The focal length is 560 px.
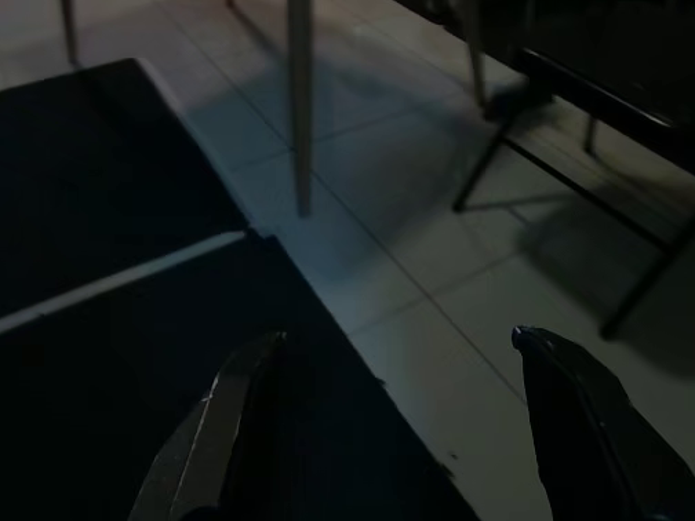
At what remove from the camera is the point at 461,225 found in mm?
1193

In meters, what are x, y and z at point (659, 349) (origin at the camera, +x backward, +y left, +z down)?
(-0.972, -0.543, 0.154)

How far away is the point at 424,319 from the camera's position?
1.017m

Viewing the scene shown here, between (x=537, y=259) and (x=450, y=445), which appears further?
(x=537, y=259)

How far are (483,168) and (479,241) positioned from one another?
6.11 inches

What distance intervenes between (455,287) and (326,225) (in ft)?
1.005

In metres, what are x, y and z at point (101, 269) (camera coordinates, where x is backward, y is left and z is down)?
(-1.088, 0.476, 0.017)

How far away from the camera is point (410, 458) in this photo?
2.745 feet

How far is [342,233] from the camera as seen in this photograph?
1.175 m

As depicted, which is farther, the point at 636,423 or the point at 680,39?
the point at 680,39

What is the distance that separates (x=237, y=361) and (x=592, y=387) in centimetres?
5.7

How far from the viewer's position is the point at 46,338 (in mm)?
976

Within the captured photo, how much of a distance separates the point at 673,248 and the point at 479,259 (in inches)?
13.68

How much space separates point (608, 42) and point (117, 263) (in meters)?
0.975

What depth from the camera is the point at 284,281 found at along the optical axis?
107.0cm

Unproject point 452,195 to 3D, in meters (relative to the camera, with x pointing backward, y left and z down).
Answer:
(-1.266, -0.238, -0.149)

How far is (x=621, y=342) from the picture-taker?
3.221 ft

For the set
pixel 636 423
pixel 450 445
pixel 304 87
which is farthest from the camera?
pixel 304 87

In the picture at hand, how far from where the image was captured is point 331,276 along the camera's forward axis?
1.088 meters

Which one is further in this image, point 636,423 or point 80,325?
point 80,325

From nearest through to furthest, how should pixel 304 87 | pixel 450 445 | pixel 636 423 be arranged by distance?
1. pixel 636 423
2. pixel 450 445
3. pixel 304 87

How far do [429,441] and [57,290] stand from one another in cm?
72.9

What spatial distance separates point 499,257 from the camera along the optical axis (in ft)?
3.700
